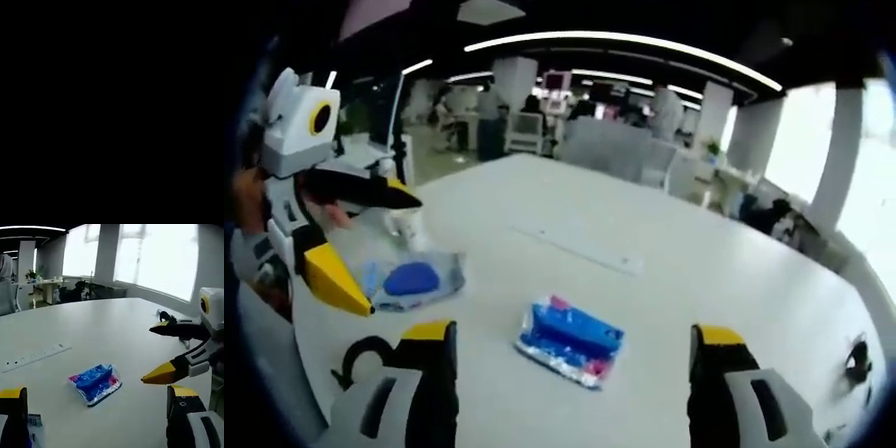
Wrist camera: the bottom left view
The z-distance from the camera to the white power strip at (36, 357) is 39.0 centimetres.
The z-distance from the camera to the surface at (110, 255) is 246.9 centimetres.
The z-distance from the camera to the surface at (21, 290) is 205.5 centimetres.
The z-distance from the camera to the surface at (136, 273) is 232.6 centimetres.
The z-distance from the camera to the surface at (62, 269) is 376.1 centimetres.
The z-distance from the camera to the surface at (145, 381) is 13.8 centimetres.
